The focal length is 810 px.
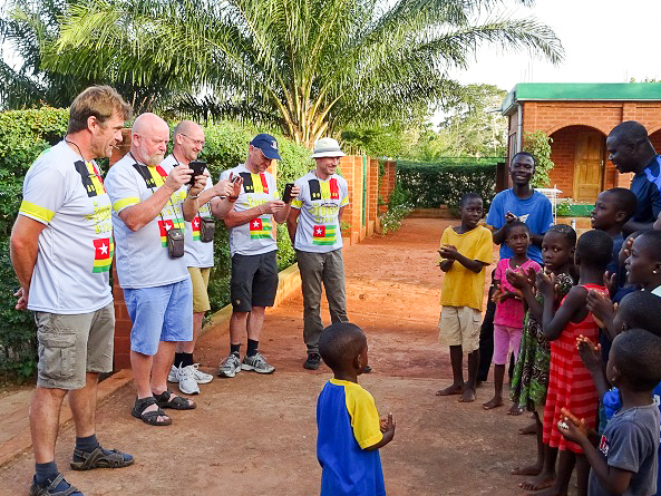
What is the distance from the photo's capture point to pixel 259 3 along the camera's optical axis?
1510 centimetres

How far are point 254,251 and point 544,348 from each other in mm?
3009

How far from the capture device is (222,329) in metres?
7.97

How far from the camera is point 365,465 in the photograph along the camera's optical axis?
10.2 feet

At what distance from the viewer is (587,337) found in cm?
388

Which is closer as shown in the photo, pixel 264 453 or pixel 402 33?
pixel 264 453

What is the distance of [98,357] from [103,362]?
4 centimetres

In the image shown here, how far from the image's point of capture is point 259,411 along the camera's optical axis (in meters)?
5.68

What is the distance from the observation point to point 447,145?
172ft

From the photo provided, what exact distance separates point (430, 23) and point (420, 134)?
2972 cm

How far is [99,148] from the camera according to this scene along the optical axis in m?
4.25

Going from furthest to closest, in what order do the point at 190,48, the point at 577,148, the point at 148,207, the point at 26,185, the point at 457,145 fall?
1. the point at 457,145
2. the point at 577,148
3. the point at 190,48
4. the point at 148,207
5. the point at 26,185

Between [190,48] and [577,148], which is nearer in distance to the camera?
[190,48]

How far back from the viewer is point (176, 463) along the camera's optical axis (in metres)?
4.71

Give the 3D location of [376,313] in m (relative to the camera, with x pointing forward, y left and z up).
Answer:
(9.83, -0.55, -0.80)

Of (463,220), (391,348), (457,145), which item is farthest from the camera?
(457,145)

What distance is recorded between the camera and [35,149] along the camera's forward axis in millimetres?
6293

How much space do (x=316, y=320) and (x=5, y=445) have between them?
117 inches

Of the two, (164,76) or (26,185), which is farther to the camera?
(164,76)

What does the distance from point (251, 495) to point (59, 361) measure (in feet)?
4.00

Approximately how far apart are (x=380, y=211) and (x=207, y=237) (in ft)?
49.0

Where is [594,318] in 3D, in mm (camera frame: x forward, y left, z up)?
(3511, -1143, -305)

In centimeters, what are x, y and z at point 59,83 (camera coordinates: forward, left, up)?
(2087, 691, 420)
